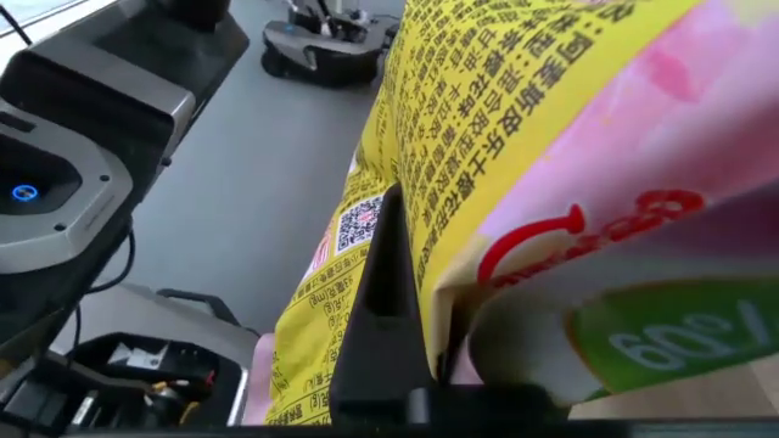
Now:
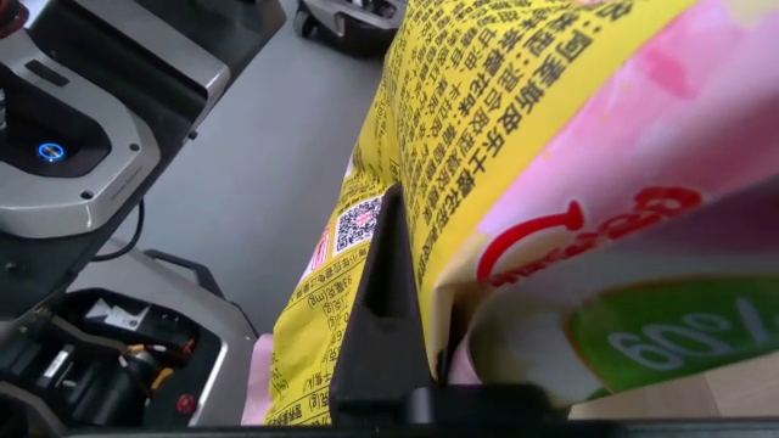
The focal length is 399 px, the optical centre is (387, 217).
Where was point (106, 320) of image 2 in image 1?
[128, 363]
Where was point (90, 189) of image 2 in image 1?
[63, 221]
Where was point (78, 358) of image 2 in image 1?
[105, 402]
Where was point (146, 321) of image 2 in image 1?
[167, 359]
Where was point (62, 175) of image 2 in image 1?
[36, 212]
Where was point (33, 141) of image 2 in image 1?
[7, 186]
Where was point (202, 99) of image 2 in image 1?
[169, 126]
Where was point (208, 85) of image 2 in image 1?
[174, 113]
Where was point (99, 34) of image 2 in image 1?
[62, 80]
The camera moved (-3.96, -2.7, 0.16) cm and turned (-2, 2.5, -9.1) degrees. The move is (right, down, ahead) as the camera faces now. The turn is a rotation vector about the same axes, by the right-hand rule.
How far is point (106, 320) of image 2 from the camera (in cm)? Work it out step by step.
In image 1: (128, 363)
Lens distortion: small
Without the rotation = (128, 363) rotated by (2, -2.5, 9.1) degrees = (86, 307)
Shift in x = 86 − 106 = -20 px
Pixels from centre = 86 − 387 = -301 px
Depth = (focal length × move right − pixels from centre × move ahead) / shift = (399 × (-3.96) − (-301) × 0.16) / (-20) = (-1580.04 − (-48.16)) / (-20) = -1531.88 / (-20) = 76.6 cm
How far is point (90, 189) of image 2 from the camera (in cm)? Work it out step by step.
In image 1: (63, 221)
Lens distortion: small
Without the rotation = (63, 221) rotated by (2, -2.5, 9.1) degrees = (37, 152)
Shift in x = 37 − 90 = -53 px
Pixels from centre = 37 − 387 = -350 px
Depth = (focal length × move right − pixels from centre × move ahead) / shift = (399 × (-3.96) − (-350) × 0.16) / (-53) = (-1580.04 − (-56)) / (-53) = -1524.04 / (-53) = 28.8 cm
